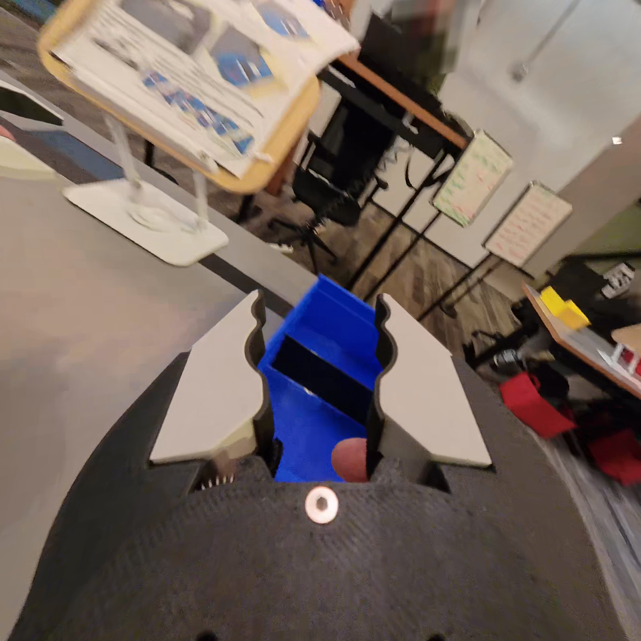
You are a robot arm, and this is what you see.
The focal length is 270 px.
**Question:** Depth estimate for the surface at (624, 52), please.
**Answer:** ~2.836m

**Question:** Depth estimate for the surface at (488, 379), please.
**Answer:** ~2.395m

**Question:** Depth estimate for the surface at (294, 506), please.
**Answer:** ~0.049m

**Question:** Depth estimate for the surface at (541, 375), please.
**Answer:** ~2.194m

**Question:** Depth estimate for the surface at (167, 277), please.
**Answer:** ~0.433m

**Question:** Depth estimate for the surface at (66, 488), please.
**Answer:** ~0.232m

